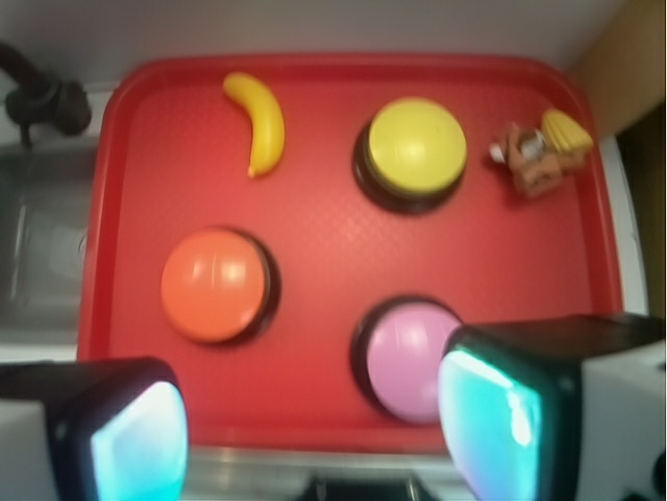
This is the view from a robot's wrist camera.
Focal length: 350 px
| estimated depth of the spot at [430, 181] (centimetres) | 24.0 |
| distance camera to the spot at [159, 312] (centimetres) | 26.0 |
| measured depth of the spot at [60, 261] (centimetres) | 28.1 |
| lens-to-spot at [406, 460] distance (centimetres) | 23.5 |
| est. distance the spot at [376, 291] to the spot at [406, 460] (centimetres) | 12.1 |
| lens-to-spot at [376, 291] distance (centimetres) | 26.0 |
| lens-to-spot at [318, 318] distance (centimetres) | 25.7 |
